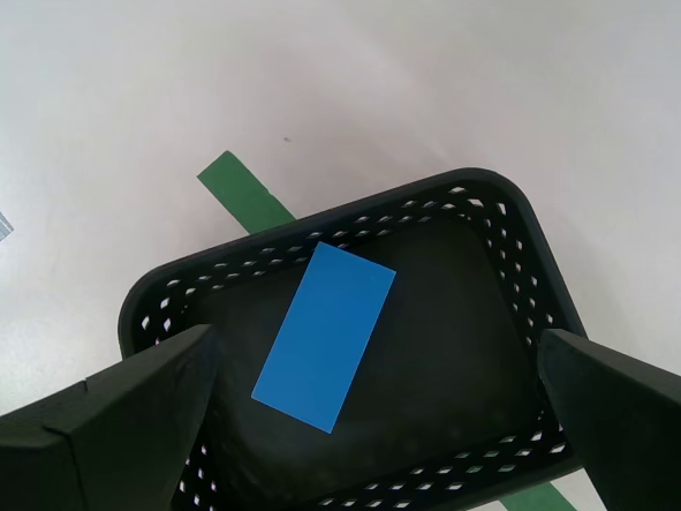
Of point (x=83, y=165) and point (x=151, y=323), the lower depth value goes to point (x=151, y=323).
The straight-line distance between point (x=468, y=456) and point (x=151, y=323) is 172 mm.
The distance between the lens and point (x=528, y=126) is 269 mm.
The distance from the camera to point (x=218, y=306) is 252 mm.
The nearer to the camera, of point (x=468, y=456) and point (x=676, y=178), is point (x=468, y=456).
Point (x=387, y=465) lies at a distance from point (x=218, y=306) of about 126 mm.
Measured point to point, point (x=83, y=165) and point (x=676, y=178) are 357 mm apart.
